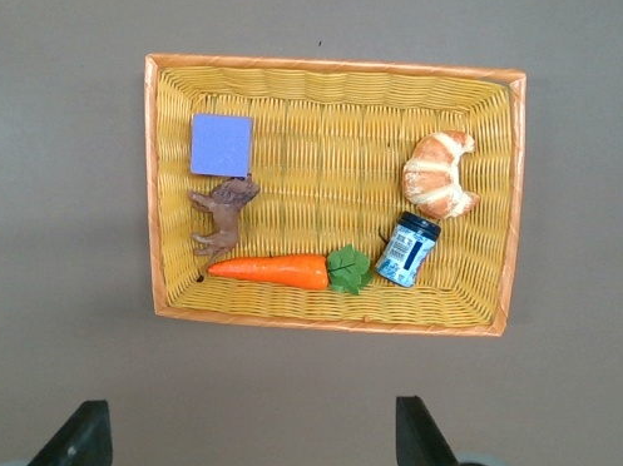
Which would more easily pass through a narrow gap, the purple cube located at x=222, y=138 or the yellow basket located at x=339, y=125?
the purple cube
Which way should the gripper drift, right or left, to steer clear of the golden croissant?
left
If a zoomed-in crop is centered on the golden croissant and I want it on the purple cube located at x=222, y=138 instead, which way do I slide the crop, left or right?
left
